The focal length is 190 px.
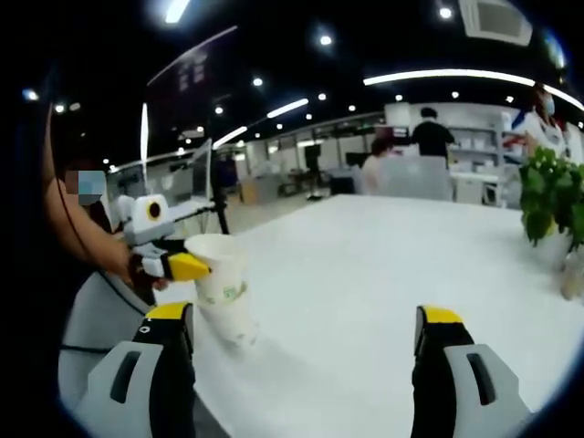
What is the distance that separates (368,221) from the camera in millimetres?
729

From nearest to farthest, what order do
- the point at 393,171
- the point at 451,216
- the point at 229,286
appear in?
the point at 229,286 → the point at 451,216 → the point at 393,171

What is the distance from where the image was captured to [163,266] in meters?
0.17

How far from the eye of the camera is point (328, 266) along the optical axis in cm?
45.3

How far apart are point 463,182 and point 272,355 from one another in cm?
290.7

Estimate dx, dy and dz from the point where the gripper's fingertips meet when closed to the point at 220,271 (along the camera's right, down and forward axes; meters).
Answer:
(-0.090, -0.007, 0.045)

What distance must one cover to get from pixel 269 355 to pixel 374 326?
0.535 ft

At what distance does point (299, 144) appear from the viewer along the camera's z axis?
5601 mm

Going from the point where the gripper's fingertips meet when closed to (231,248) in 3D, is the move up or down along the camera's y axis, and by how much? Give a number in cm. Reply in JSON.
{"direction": "up", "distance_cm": 2.6}

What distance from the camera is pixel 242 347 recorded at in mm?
240

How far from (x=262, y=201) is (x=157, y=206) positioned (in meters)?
5.56

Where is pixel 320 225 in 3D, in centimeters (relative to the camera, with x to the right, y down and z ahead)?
(7.4, 1.5, 75.4)

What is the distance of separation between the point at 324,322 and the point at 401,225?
499 millimetres

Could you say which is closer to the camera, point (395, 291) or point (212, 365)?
point (212, 365)

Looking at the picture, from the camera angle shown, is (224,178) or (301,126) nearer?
(301,126)

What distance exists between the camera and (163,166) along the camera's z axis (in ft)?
16.41

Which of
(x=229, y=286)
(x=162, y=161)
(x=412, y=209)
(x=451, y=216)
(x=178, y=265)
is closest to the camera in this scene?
(x=178, y=265)

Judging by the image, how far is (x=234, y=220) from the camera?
4.32 meters

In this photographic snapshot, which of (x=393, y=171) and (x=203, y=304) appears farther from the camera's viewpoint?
(x=393, y=171)

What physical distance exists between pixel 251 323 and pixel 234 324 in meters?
0.03

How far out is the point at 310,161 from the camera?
16.793ft

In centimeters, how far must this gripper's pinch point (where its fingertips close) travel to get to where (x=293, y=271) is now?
33.2

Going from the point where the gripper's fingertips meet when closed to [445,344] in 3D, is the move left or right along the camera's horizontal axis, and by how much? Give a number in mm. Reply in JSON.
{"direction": "right", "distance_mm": 53}

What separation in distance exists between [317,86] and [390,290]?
4.61 metres

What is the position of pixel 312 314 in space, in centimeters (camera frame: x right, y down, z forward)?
(1.9, 15.8, 30.5)

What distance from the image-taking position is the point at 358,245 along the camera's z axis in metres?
0.55

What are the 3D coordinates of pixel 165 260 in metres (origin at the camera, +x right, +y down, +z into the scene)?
(-0.144, 0.041, 0.166)
